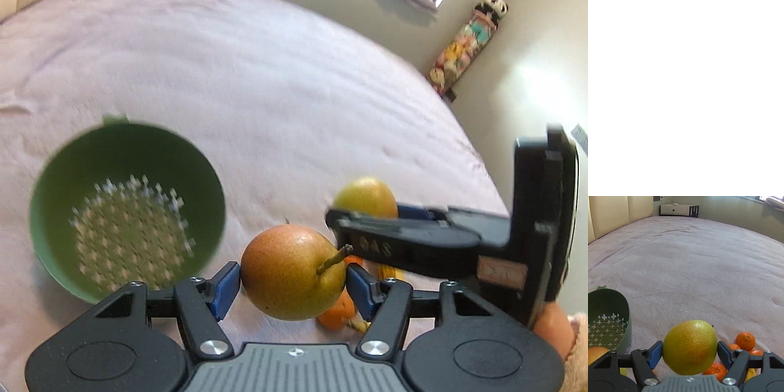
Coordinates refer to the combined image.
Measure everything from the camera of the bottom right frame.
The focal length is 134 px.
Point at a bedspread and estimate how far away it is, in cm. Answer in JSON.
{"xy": [710, 272], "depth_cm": 48.6}
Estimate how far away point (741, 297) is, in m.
0.403
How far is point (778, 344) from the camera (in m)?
0.293
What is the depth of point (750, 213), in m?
1.450
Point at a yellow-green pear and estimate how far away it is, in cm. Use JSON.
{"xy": [690, 347], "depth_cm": 11.6}
